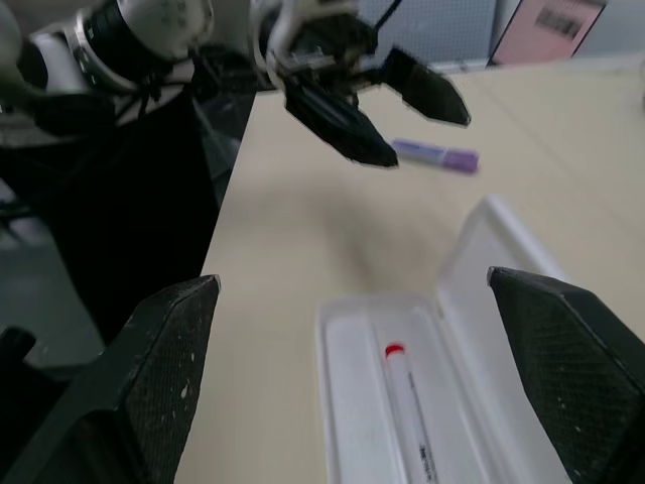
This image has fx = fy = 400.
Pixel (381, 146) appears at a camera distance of 0.222 metres.
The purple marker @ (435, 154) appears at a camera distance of 0.464 metres.
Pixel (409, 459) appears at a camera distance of 0.216 metres.
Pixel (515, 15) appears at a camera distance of 1.113 metres.
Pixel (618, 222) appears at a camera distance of 0.367 metres.
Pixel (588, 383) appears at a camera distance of 0.065 metres.
